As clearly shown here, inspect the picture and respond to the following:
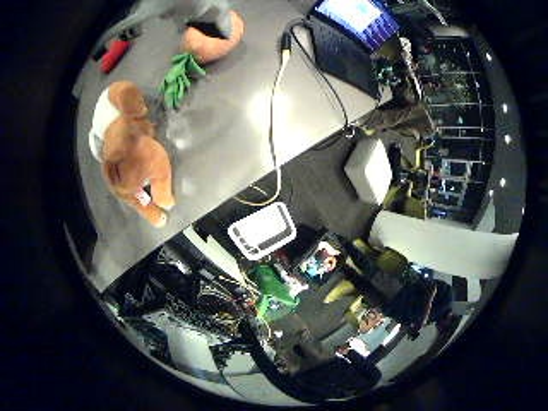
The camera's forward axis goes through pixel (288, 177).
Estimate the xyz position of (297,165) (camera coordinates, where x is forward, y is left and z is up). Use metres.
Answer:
(1.055, -0.056, 0.050)

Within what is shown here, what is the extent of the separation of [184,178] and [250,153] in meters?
0.116

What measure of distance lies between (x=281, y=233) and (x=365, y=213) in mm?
1450

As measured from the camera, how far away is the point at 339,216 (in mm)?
1383

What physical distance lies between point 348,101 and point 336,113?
0.082m

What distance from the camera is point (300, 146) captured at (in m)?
0.259

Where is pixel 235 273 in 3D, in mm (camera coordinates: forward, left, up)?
(559, 308, -572)

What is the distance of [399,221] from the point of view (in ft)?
4.667

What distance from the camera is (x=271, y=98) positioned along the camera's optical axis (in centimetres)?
22.0

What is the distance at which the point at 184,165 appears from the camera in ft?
0.518

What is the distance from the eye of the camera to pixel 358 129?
1468 mm

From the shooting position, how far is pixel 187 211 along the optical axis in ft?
0.532

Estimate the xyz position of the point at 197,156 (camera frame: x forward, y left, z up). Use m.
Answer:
(0.168, 0.141, 0.022)

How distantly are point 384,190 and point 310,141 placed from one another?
1446mm

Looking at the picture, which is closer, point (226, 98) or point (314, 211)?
point (226, 98)

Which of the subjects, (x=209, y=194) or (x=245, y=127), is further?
(x=245, y=127)

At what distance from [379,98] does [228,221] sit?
1.125 m

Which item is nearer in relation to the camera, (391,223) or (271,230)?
(271,230)

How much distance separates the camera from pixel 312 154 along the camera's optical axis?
1.128 m

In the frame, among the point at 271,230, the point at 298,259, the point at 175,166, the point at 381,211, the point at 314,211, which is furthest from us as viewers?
the point at 381,211

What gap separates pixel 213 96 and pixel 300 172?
93.8 centimetres

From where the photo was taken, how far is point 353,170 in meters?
1.137

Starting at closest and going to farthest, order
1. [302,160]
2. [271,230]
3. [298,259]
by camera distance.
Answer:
[298,259] → [271,230] → [302,160]
